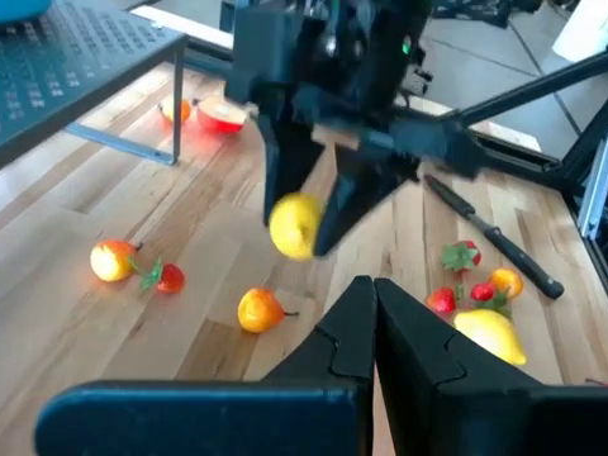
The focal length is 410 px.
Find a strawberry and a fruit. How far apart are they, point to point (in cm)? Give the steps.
Strawberry: at (461, 257), depth ≈ 41.8 cm
Fruit: at (112, 252), depth ≈ 30.3 cm
Difference in the image plane ≈ 29.5 cm
Depth difference = 41.8 - 30.3 = 11.5 cm
Distance = sqrt(difference in the image plane^2 + depth difference^2) = sqrt(29.5^2 + 11.5^2) = 31.7 cm
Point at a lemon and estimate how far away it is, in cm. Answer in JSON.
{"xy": [480, 323], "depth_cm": 33.8}
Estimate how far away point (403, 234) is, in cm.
45.4
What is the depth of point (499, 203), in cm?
56.2
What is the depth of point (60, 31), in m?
0.30
